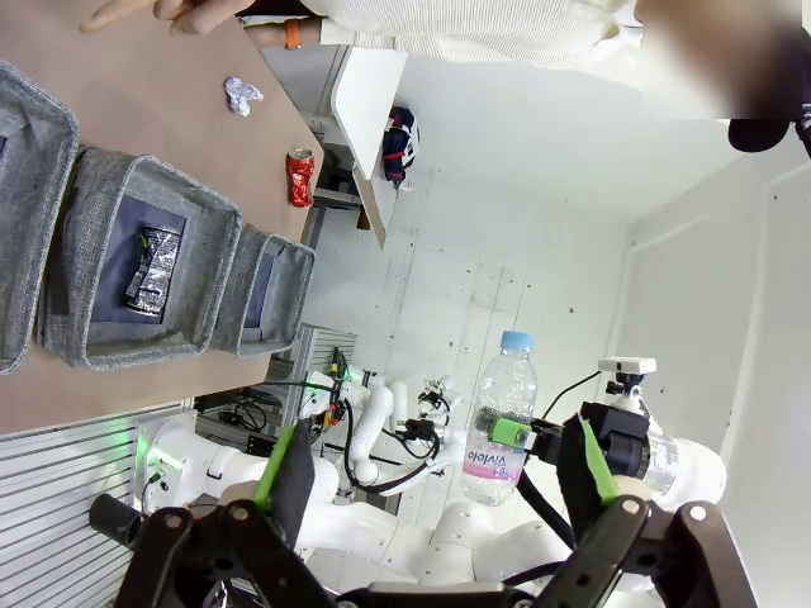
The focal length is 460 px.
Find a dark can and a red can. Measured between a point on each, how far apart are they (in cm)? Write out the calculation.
Dark can: at (147, 290), depth ≈ 50.2 cm
Red can: at (299, 158), depth ≈ 90.3 cm
Offset in the image plane ≈ 30.4 cm
Depth offset = 90.3 − 50.2 = 40.1 cm
Distance = √(offset in the image plane² + depth offset²) = √(30.4² + 40.1²) = 50.3 cm
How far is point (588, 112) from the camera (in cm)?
218.1
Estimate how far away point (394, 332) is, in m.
3.81
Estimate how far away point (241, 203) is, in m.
0.77
